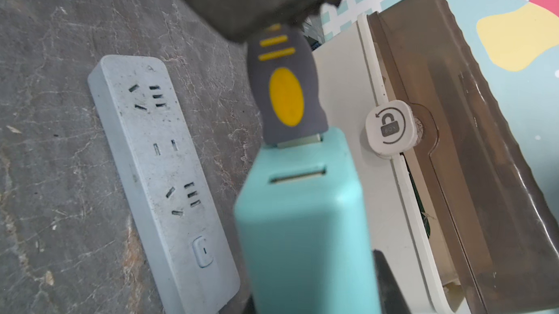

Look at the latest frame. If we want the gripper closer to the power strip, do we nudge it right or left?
left
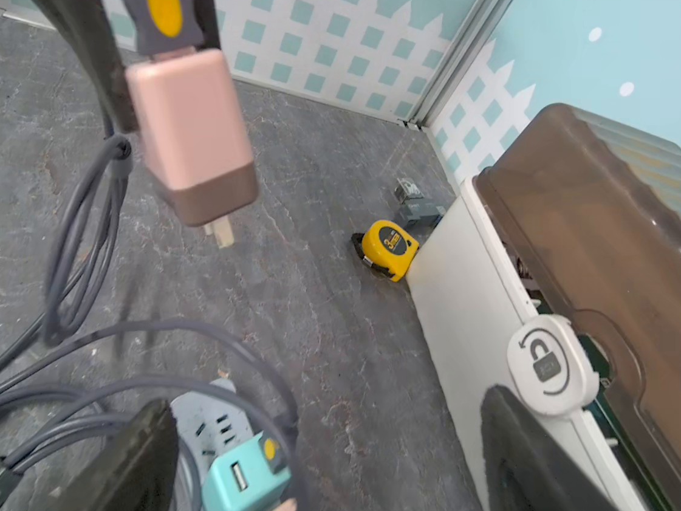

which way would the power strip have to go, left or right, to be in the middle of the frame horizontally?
right
